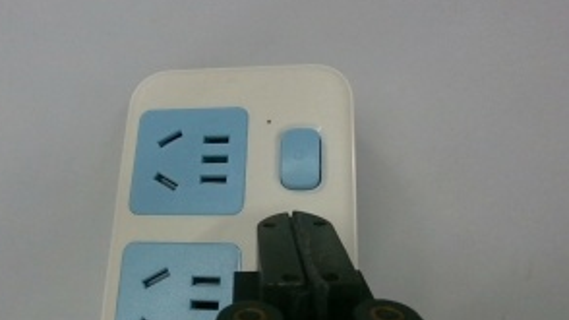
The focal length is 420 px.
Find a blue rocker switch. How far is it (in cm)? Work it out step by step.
Pixel: (302, 158)
Edge pixels: (299, 128), (299, 189)
Apparent span = 189 - 128 = 61 px
True span ≈ 1.8 cm
Depth = focal length * true span / apparent span = 420 * 1.8 / 61 = 12.4 cm
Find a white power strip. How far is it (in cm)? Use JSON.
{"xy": [235, 210], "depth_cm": 11.8}
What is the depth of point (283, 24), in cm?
17.0
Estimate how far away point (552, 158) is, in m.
0.143
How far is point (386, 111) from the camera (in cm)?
15.5
